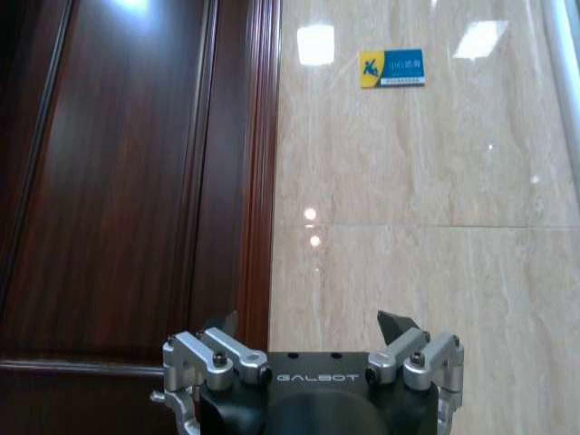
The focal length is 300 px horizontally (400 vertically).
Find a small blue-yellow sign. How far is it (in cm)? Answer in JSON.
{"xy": [387, 68], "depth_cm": 59.9}
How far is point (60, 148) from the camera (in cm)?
75.9
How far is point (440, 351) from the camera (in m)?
0.14
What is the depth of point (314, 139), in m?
0.58
